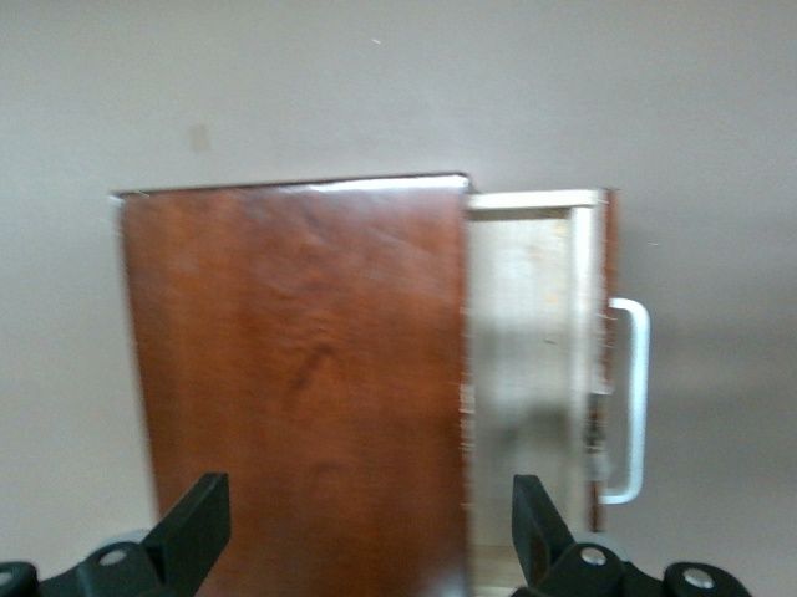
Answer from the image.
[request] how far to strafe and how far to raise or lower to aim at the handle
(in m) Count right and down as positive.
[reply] (0.184, 0.109)
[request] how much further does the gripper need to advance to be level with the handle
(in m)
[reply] 0.209
